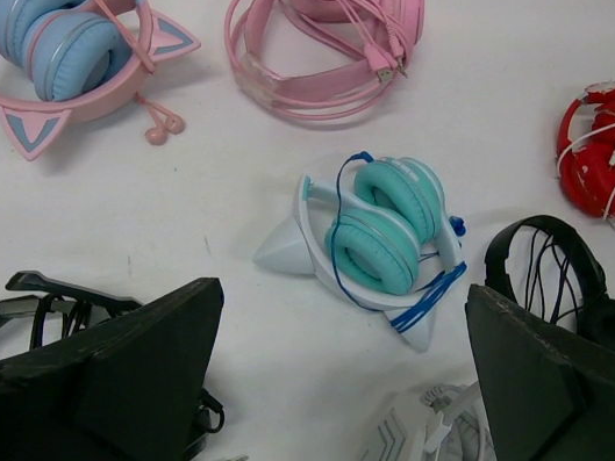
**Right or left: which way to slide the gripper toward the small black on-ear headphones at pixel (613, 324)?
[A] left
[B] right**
B

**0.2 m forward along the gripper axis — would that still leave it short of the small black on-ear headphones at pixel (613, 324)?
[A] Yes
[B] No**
B

